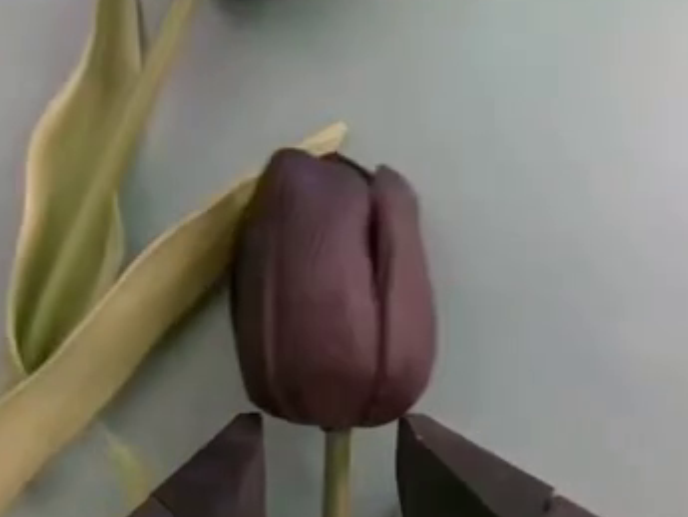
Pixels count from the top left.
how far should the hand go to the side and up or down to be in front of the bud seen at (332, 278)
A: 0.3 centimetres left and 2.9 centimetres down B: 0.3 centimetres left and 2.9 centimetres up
B
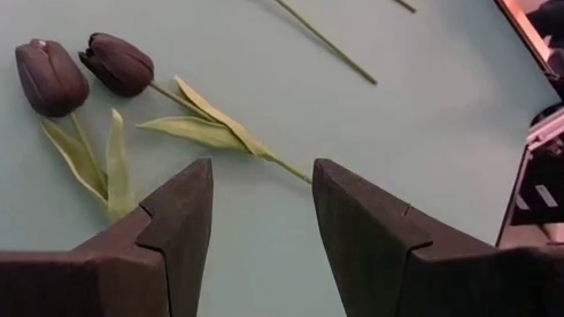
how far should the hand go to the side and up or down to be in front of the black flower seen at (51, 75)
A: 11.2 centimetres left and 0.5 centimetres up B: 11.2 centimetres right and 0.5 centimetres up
A
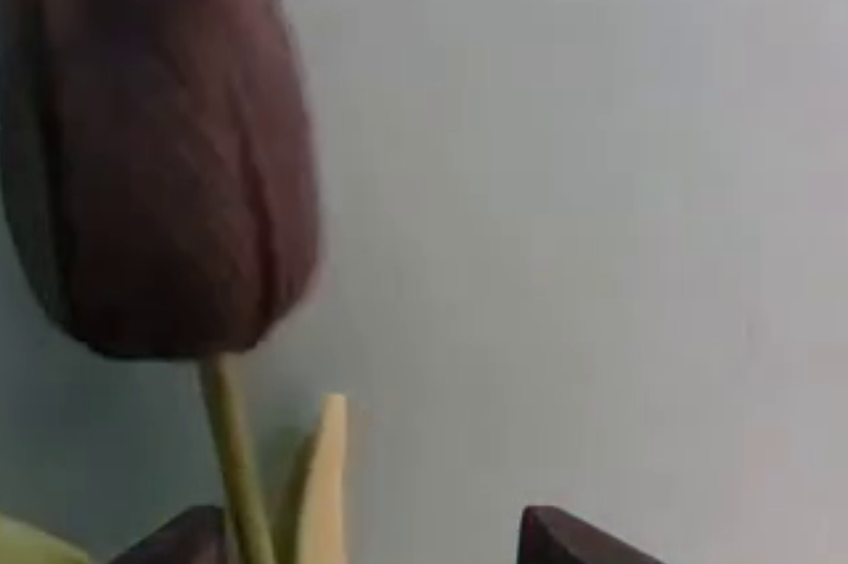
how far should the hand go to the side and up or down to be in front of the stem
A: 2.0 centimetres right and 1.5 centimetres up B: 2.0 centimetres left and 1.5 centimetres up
B
